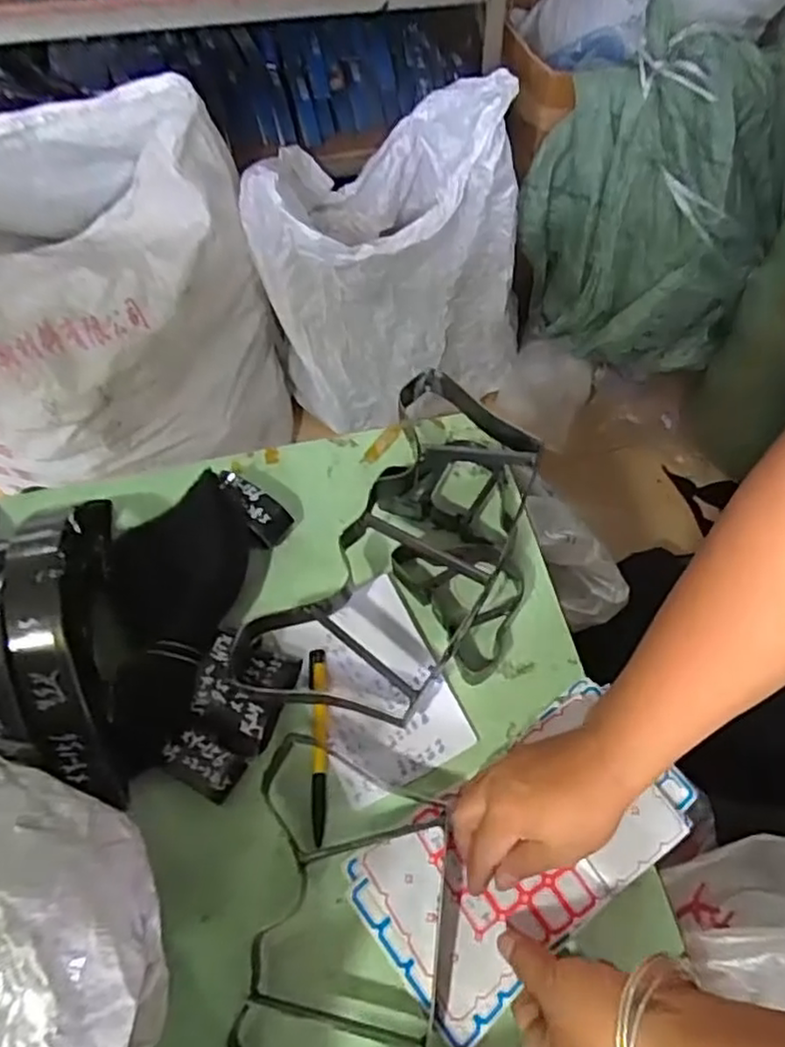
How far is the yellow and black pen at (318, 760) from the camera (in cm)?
51.4
